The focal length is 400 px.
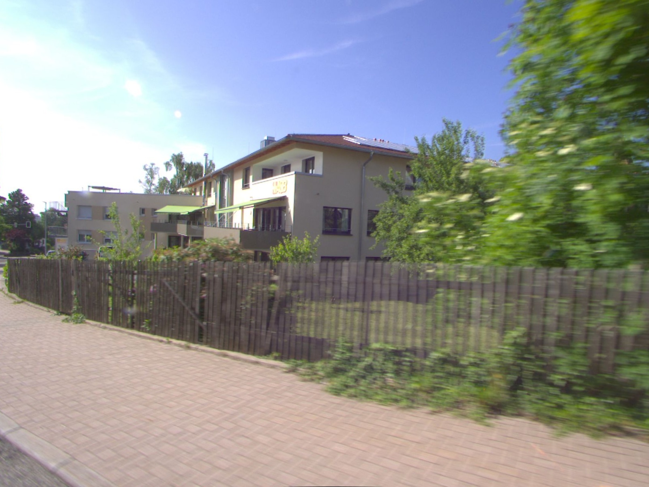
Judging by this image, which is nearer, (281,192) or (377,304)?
(377,304)

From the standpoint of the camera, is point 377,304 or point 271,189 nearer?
point 377,304

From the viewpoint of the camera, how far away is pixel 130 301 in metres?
7.28

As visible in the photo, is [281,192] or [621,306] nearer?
[621,306]

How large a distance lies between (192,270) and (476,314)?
424 centimetres

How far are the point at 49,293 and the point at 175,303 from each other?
591cm

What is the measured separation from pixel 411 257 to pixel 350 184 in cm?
1001

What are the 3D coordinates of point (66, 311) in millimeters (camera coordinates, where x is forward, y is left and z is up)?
(9354, 6000, -1525)

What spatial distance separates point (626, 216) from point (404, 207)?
1369 centimetres

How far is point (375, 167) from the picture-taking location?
25.4 m

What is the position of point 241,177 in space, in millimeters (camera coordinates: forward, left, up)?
(32919, 6779, 5205)

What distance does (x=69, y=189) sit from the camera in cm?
5050

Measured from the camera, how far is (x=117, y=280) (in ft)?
24.6

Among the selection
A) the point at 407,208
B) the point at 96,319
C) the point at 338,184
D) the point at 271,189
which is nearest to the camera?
the point at 96,319

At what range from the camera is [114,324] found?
760 centimetres

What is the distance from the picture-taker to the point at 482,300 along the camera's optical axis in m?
3.51

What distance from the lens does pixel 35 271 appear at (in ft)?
36.6

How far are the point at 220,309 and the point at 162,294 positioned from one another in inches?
74.1

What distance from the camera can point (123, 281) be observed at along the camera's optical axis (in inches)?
290

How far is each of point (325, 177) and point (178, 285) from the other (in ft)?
59.8

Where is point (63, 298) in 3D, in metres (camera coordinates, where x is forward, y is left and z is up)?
(9.46, 6.15, -1.24)

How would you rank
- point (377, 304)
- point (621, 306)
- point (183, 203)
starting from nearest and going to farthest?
point (621, 306), point (377, 304), point (183, 203)

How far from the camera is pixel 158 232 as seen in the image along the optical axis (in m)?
48.7
